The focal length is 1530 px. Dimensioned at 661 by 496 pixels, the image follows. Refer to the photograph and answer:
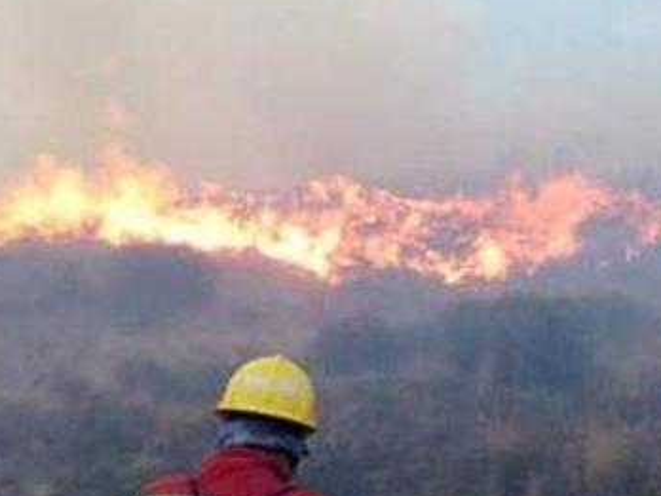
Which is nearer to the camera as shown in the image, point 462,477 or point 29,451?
point 462,477

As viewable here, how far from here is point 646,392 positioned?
64.8ft

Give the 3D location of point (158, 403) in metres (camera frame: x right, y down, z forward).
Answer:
(-2.49, 2.26, 22.29)

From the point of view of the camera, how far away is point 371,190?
41744 mm

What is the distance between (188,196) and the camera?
41.0 meters

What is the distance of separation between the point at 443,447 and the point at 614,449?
3.20 m

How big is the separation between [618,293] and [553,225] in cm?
995

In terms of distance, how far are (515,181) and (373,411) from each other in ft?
83.6

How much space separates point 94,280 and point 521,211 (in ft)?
43.2

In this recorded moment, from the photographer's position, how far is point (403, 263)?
1535 inches

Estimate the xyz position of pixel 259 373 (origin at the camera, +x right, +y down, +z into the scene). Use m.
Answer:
(-0.21, 0.38, 4.61)

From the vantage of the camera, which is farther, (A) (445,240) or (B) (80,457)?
(A) (445,240)

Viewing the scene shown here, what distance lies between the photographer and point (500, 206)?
4316 cm

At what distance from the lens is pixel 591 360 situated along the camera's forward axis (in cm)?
2383

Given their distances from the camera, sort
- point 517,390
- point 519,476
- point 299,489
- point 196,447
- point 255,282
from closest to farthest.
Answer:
point 299,489
point 519,476
point 196,447
point 517,390
point 255,282

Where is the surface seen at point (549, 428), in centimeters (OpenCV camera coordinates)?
(235, 193, 1627)

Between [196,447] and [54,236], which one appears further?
[54,236]

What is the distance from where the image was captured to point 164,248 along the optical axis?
37.3 m

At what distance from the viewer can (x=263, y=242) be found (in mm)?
38949

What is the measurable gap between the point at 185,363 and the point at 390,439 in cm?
1046

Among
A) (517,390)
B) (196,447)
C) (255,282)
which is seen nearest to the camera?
(196,447)

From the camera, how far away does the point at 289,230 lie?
39147 mm

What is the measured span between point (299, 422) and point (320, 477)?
10.7 meters
